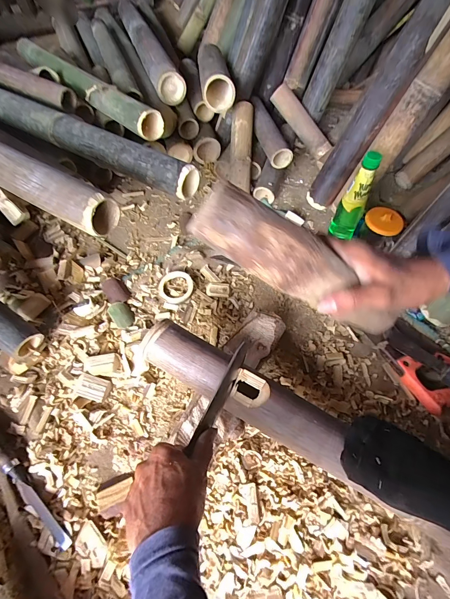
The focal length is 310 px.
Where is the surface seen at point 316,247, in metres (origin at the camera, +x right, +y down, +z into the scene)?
(0.093, -0.053, 0.313)

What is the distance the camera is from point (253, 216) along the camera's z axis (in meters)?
0.29

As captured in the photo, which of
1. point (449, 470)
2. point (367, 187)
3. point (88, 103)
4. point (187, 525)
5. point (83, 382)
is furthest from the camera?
point (88, 103)

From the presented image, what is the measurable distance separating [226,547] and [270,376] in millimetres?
260

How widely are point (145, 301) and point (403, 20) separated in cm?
121.0

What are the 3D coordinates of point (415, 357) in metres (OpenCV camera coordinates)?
(0.344, 0.104, 0.557)

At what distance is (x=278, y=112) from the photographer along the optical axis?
841mm

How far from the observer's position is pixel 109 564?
1.356 ft

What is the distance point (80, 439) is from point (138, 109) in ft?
2.02

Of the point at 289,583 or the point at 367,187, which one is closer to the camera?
the point at 289,583

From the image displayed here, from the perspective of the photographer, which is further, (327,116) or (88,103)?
(327,116)

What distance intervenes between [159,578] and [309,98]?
1007mm

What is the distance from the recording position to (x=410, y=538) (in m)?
0.44

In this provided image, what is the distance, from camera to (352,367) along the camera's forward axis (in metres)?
0.58

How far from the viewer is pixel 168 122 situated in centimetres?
77.9

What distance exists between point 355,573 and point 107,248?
72.4 centimetres

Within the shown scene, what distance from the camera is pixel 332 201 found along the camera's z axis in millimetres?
753

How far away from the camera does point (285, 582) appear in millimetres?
410

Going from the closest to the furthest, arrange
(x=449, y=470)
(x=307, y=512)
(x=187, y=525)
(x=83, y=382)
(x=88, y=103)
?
(x=187, y=525) → (x=449, y=470) → (x=307, y=512) → (x=83, y=382) → (x=88, y=103)

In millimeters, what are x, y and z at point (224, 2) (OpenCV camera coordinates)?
(-2, -974, 1008)

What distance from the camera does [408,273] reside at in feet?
1.03

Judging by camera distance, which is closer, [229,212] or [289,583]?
[229,212]

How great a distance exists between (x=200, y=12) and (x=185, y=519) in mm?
1502
